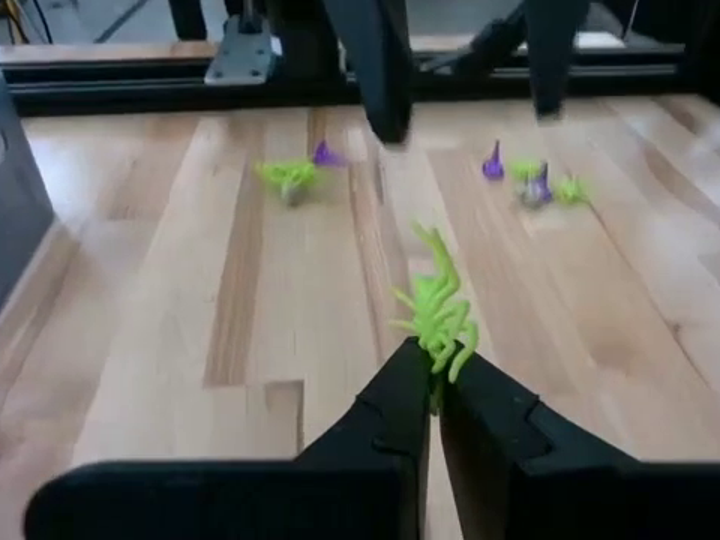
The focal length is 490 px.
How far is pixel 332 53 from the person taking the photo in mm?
404

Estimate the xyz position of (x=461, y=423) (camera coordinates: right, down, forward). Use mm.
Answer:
(17, 26, 81)

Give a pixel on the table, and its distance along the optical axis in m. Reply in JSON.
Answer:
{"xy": [626, 345], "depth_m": 0.218}

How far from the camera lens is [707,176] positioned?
0.33 metres

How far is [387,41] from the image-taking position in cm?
8.2

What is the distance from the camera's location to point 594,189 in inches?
12.37

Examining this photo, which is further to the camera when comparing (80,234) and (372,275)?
(80,234)

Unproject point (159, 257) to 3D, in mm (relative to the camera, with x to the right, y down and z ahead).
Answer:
(-110, -7, 274)

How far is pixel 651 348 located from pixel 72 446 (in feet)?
0.81

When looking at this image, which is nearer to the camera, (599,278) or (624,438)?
(624,438)

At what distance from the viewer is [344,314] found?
23.8cm

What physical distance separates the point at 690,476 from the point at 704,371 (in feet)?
0.71

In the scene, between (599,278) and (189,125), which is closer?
(599,278)

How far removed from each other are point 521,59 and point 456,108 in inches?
3.51

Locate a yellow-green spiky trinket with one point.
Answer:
(435, 311)

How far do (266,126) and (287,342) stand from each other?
223 mm

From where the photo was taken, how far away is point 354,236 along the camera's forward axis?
284 millimetres

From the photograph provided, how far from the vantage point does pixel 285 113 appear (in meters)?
0.41

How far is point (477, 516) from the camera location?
0.07 meters
